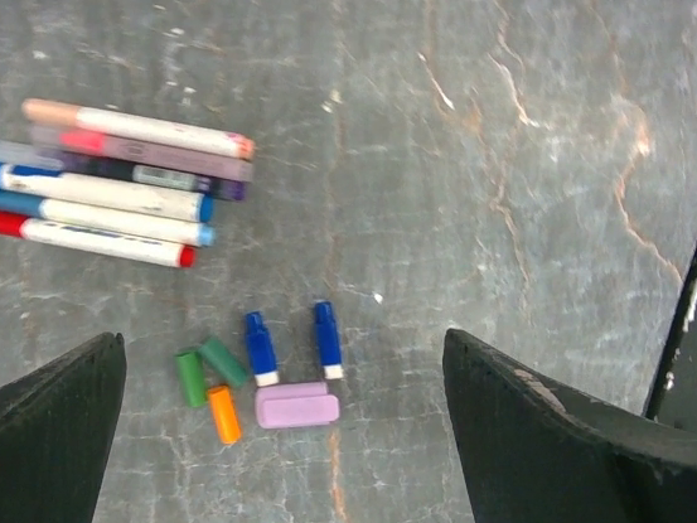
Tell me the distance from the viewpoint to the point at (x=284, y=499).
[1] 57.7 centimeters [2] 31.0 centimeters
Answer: [2] 31.0 centimeters
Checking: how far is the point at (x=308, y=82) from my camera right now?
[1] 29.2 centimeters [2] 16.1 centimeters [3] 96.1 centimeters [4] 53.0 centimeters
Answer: [1] 29.2 centimeters
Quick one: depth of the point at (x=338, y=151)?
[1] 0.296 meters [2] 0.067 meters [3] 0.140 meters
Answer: [1] 0.296 meters
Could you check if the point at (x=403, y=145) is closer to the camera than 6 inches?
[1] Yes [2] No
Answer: [2] No
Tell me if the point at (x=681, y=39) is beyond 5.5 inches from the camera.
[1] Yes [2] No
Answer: [1] Yes
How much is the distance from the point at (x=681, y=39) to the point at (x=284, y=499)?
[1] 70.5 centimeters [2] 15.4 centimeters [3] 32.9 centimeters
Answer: [3] 32.9 centimeters
